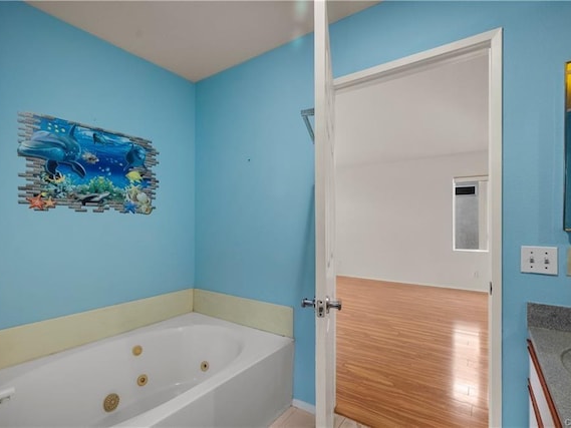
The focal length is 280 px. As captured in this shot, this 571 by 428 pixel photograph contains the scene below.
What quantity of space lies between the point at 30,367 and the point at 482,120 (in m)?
4.66

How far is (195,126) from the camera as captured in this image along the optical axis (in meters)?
2.46

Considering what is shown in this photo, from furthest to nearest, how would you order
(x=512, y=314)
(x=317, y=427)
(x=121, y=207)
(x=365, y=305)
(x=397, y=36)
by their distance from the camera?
(x=365, y=305) > (x=121, y=207) > (x=397, y=36) > (x=512, y=314) > (x=317, y=427)

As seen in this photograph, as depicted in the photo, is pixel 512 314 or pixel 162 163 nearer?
pixel 512 314

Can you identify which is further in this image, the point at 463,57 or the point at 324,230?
the point at 463,57

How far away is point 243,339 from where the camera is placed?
1925 millimetres

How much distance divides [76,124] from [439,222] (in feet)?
18.3

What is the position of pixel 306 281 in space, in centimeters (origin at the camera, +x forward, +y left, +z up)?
(187, -14, -45)

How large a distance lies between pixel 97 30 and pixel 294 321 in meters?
2.31

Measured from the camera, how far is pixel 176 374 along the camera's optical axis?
1.99 metres

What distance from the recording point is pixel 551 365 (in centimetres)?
89

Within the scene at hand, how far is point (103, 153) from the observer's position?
1859mm

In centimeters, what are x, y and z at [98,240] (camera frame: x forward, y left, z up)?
(183, 126, -18)

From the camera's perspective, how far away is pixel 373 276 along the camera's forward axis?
19.7 ft

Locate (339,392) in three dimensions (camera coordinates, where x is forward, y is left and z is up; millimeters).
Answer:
(2054, -388, -1294)

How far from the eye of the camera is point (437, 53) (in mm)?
1443

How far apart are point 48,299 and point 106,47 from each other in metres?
1.69

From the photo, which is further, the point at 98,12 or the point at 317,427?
the point at 98,12

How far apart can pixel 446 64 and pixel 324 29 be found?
2.69ft

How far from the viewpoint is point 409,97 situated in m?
2.84

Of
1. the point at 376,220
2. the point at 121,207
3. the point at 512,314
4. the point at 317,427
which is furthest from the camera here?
the point at 376,220

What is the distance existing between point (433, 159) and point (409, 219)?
46.6 inches

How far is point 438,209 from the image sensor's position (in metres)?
5.35
